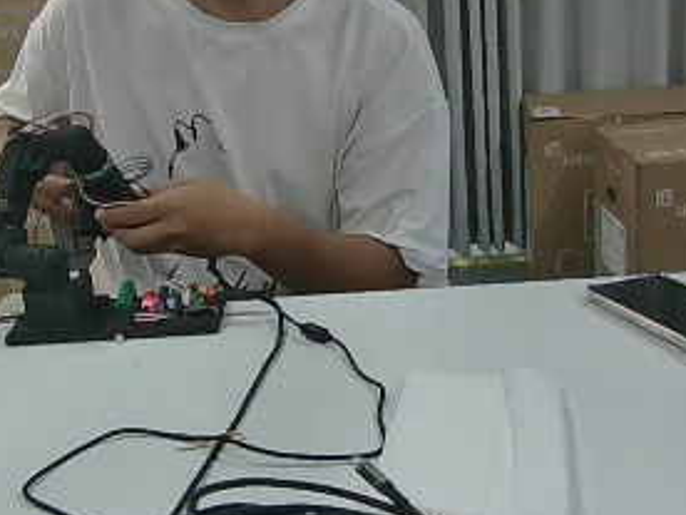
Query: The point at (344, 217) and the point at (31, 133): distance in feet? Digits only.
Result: 1.4
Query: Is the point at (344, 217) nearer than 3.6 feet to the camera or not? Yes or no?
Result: No.
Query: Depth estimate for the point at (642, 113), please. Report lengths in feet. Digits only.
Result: 9.7
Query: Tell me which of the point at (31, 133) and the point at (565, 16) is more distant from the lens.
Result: point at (565, 16)
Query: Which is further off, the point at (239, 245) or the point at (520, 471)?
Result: point at (239, 245)
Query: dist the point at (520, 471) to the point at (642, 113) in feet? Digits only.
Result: 7.7
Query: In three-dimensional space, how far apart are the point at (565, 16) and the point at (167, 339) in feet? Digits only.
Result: 7.9
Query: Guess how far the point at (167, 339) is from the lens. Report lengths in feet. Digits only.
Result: 3.3
